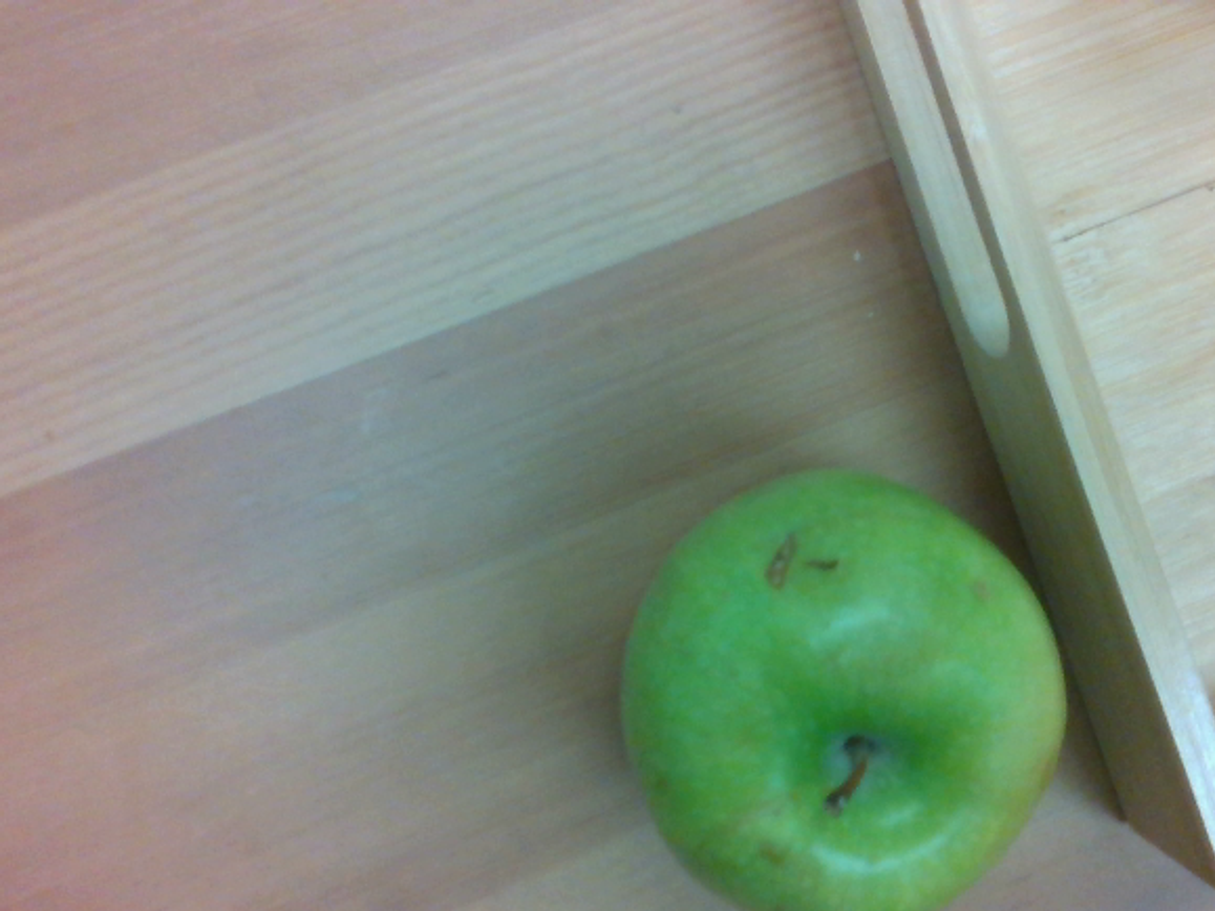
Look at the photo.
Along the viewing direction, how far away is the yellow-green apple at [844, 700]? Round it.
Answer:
18 cm
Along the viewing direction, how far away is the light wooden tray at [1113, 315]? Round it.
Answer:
25 cm
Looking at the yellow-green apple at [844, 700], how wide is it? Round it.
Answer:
6 cm
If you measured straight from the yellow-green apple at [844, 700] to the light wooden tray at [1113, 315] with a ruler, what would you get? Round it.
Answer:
11 cm
